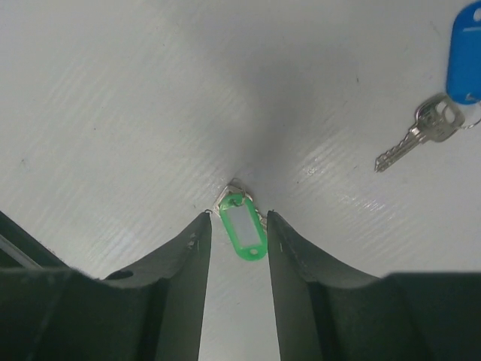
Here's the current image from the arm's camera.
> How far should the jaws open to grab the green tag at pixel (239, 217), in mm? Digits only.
22
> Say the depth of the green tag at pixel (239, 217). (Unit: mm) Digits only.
188
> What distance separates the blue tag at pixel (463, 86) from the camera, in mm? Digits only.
154
